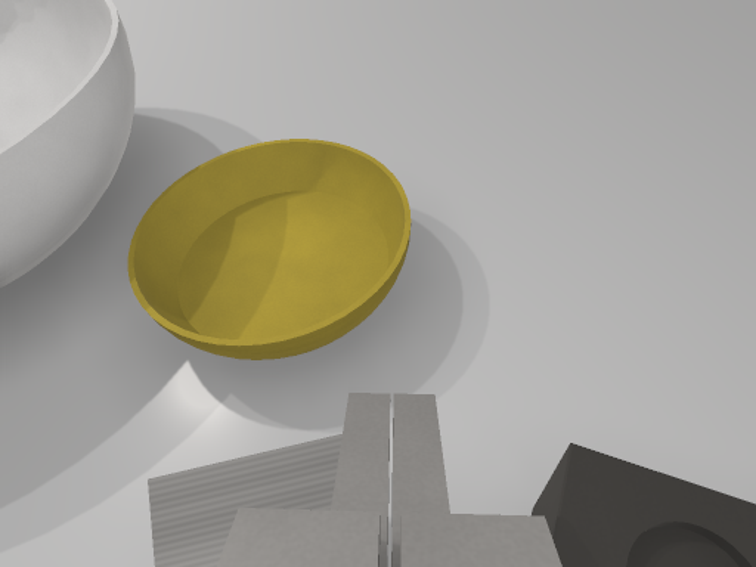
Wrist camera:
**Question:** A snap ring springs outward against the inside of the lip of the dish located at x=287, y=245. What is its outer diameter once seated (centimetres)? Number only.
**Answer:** 11.0

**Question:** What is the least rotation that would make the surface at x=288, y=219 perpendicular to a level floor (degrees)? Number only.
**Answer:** 90

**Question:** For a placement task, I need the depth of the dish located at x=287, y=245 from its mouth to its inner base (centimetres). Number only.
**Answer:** 2.3

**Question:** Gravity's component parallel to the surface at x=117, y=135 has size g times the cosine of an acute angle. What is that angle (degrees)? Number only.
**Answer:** 25

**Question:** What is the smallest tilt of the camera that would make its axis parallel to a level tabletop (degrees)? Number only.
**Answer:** 51

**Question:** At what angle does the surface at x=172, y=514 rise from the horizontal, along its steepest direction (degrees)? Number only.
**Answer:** 22

